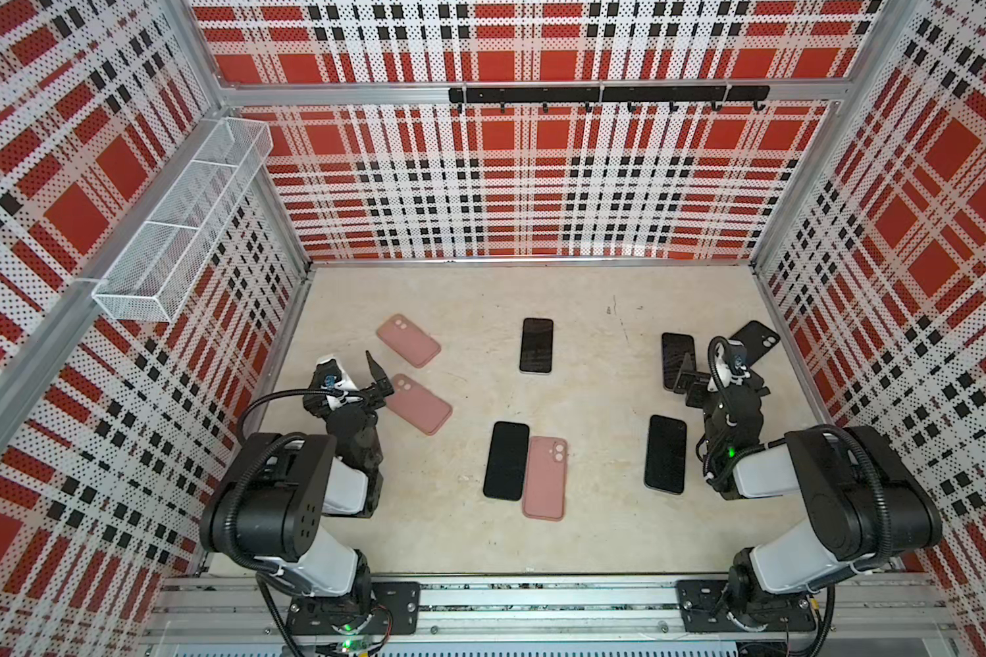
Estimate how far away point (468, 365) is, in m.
1.048
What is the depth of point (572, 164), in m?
1.077
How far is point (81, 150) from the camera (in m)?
0.640
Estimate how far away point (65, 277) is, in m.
0.617
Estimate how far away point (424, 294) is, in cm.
117.9
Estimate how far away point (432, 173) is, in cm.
108.7
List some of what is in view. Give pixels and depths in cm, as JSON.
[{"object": "white wire mesh basket", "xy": [160, 266], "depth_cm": 71.1}, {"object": "black phone", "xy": [536, 339], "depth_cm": 107.7}]
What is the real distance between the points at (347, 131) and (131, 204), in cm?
41.5
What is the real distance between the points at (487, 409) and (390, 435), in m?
0.197
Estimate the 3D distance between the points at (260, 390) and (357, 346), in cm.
23.2
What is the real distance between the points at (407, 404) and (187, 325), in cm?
41.8
